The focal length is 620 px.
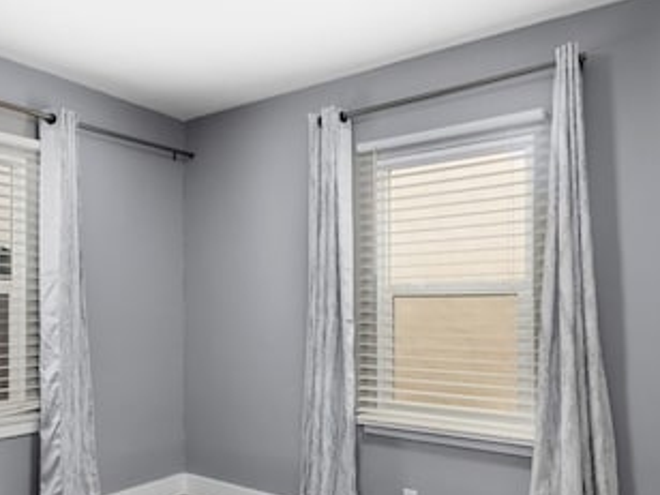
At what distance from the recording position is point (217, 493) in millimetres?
3825

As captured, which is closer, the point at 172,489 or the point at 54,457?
the point at 54,457

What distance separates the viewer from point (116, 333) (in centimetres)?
362

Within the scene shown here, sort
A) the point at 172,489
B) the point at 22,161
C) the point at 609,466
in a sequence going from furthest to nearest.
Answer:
1. the point at 172,489
2. the point at 22,161
3. the point at 609,466

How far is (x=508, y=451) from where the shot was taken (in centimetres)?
297

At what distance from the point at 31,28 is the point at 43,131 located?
0.54 meters

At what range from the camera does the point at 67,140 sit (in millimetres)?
3274

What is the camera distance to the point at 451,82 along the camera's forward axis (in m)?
3.35

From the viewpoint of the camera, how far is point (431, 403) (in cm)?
325

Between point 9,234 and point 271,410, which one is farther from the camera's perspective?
point 271,410

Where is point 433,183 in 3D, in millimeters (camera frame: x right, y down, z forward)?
(502, -315, 3353)

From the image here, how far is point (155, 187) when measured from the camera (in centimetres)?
400

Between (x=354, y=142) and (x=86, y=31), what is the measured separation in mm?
1520

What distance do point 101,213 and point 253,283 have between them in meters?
1.03

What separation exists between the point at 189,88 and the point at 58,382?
74.4 inches

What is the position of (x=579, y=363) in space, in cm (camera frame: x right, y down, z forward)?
(101, 49, 275)

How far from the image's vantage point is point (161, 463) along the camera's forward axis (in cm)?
384

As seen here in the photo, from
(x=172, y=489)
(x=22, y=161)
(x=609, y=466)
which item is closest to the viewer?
(x=609, y=466)

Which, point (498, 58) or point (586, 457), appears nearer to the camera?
point (586, 457)

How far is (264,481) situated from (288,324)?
98 cm

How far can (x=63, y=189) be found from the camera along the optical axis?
323 centimetres

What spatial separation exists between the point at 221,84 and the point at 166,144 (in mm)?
670

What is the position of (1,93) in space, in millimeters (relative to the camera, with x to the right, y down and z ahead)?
(-1712, -807, 3063)
